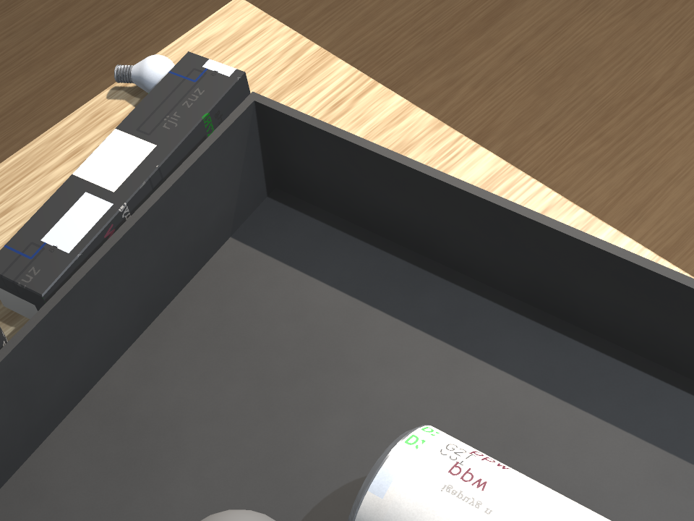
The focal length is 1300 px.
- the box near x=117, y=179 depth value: 747 millimetres.
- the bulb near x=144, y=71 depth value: 824 millimetres.
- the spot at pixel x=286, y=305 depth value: 718 millimetres.
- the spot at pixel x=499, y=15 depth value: 1801 millimetres.
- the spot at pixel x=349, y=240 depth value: 742 millimetres.
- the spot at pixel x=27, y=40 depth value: 1891 millimetres.
